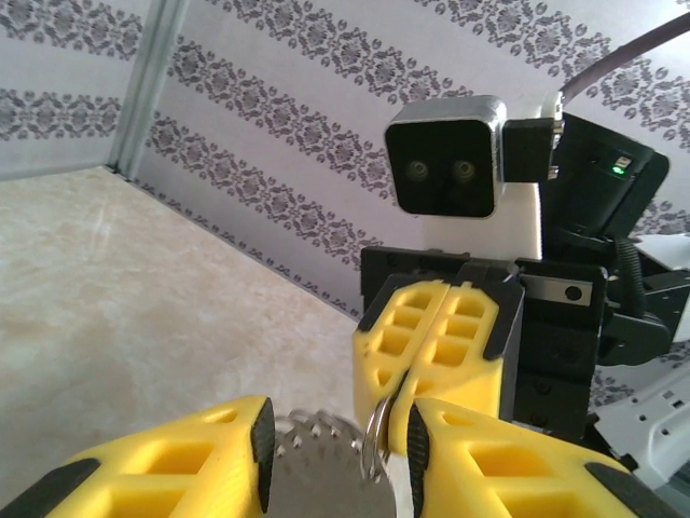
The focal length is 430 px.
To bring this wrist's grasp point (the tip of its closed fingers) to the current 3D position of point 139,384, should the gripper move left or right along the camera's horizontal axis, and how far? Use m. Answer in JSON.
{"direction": "left", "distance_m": 0.182}

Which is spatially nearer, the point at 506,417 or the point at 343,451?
the point at 343,451

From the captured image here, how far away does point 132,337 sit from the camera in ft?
1.404

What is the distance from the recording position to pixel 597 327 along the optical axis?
6.49 inches

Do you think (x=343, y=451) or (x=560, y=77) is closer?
(x=343, y=451)

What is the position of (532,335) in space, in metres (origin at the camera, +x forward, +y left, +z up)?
(0.173, -0.080, -0.030)

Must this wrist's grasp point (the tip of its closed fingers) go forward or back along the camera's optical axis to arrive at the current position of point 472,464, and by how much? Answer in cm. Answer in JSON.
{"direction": "back", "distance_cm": 2.9}

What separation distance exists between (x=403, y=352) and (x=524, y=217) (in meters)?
0.083

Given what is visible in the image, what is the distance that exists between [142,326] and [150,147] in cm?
44.5

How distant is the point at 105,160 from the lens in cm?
75.0

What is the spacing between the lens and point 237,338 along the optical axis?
1.655 feet

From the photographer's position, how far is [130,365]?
15.71 inches

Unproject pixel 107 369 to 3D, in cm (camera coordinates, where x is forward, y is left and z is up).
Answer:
(38.3, 21.0, -9.7)

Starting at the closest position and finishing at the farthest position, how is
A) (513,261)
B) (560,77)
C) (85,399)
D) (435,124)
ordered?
(435,124) → (513,261) → (85,399) → (560,77)

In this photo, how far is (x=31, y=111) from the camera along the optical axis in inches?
22.48

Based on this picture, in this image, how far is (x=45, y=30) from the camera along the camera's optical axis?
0.531 m

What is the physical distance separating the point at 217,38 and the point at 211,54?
26 millimetres

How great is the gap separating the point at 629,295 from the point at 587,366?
104mm

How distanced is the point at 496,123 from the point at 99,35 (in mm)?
669

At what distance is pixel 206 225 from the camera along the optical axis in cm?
78.9

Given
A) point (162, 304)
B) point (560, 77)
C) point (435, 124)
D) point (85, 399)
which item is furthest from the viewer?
point (560, 77)

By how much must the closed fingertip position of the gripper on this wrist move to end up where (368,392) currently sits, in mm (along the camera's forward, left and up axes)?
(37, -9, -6)

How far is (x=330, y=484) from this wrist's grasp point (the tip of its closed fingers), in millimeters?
24

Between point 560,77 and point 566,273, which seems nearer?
point 566,273

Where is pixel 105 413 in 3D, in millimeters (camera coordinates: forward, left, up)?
(346, 192, -125)

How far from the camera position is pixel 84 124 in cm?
66.6
